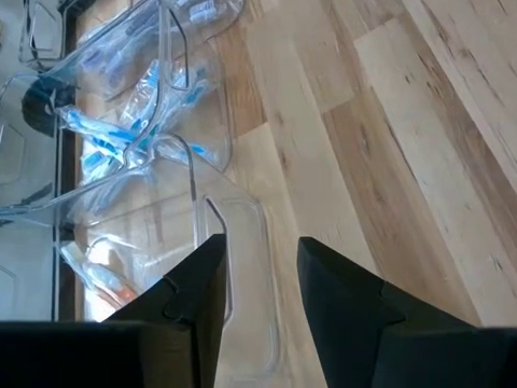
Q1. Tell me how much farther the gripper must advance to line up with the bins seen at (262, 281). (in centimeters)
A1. around 13.2 centimeters

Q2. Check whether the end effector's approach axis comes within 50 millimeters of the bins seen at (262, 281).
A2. no

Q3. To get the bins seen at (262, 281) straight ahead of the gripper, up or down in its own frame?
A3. down

